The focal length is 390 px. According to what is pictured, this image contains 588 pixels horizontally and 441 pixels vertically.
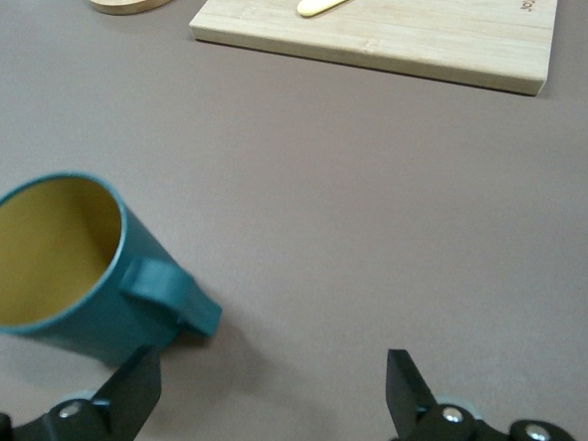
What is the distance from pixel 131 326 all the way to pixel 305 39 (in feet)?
0.94

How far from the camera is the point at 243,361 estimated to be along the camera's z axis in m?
0.23

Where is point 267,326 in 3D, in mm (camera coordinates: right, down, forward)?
(-17, 67, 243)

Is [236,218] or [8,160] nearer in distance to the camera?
[236,218]

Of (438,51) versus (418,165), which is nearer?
(418,165)

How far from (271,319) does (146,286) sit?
0.10m

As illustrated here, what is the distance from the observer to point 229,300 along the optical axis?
0.25 m

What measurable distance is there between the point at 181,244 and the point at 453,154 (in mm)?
213

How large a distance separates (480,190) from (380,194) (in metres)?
0.07

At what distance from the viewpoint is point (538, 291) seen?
23.3cm

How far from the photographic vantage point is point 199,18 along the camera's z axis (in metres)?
0.39

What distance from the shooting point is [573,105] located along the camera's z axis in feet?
0.99

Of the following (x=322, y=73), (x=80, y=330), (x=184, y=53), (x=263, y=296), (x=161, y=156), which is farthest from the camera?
(x=184, y=53)

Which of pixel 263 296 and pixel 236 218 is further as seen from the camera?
pixel 236 218

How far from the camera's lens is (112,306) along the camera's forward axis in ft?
0.57

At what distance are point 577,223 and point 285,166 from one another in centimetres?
20.7

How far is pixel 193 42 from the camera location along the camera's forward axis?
0.40 m

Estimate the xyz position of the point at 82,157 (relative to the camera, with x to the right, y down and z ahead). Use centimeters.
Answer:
(-18.4, -5.4, 33.6)

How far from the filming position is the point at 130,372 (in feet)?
0.42

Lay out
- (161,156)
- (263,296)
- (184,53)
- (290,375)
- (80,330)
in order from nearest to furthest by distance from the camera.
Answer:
(80,330)
(290,375)
(263,296)
(161,156)
(184,53)

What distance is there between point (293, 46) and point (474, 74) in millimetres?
161

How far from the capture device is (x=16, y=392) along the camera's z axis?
0.790 feet

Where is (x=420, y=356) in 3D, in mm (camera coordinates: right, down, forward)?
(74, 80, 222)
